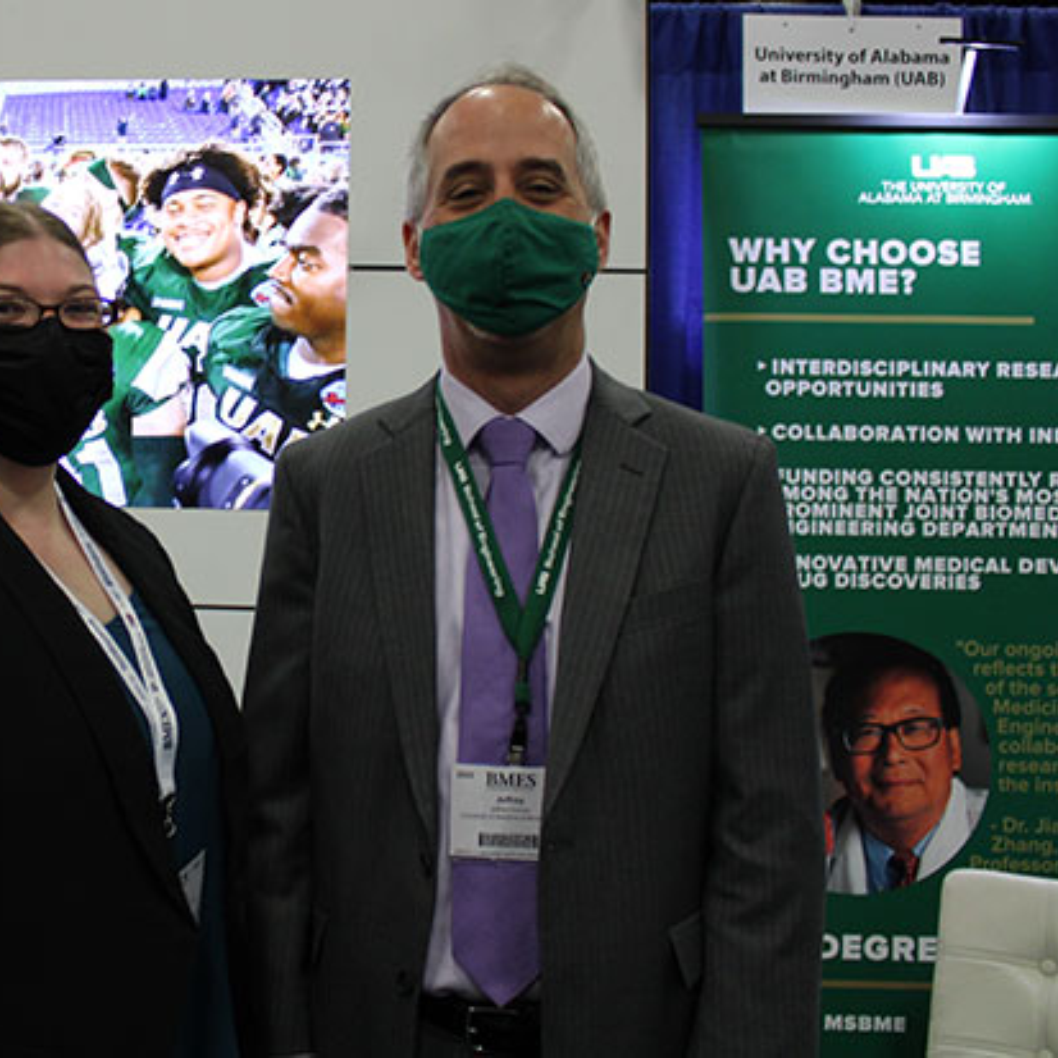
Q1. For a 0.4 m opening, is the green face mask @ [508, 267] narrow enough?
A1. Yes

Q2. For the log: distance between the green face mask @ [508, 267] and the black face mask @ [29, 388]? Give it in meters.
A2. 0.44

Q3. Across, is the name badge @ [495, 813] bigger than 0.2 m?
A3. No

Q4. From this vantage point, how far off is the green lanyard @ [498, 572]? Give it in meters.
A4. 1.73

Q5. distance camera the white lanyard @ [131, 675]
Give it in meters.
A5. 1.74

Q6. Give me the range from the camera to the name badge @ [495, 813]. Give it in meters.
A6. 1.68

